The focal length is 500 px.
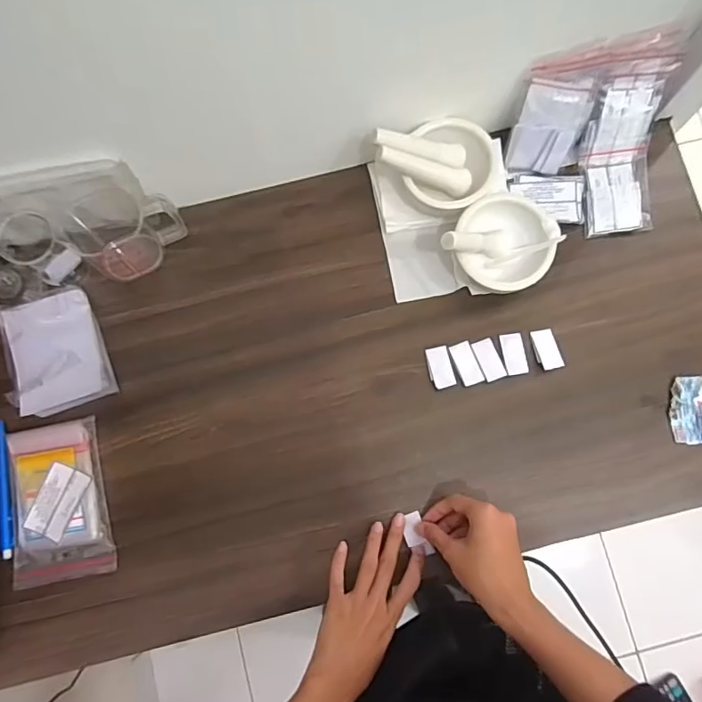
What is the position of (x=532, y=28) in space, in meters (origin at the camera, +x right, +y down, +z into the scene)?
(0.168, -0.295, 0.508)

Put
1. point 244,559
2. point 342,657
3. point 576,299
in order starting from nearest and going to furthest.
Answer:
point 342,657, point 244,559, point 576,299

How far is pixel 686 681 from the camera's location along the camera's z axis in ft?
3.644

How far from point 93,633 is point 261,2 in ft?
2.072

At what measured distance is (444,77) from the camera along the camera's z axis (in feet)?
1.788

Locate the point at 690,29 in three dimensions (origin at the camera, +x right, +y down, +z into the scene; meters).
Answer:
(0.321, -0.298, 0.515)

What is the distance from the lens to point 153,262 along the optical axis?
564mm

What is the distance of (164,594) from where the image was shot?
480mm

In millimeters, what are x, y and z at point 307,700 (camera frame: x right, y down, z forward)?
(-35, 281, 370)

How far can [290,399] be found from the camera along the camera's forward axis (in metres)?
0.528

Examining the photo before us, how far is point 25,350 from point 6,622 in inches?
10.50

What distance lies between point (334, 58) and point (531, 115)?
0.206m

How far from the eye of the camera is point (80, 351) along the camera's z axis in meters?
0.486

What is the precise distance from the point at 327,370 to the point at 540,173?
0.322m

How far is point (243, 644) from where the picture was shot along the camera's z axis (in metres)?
1.132

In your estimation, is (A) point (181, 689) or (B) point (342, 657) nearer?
(B) point (342, 657)

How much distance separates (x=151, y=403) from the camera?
532 mm

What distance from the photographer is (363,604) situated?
1.431ft

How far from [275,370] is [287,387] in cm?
2.4

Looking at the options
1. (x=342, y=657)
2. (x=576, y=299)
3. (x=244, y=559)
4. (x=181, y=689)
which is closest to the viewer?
(x=342, y=657)

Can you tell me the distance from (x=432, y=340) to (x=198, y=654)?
103.8 centimetres

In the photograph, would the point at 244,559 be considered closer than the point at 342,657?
No

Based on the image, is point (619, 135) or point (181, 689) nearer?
point (619, 135)
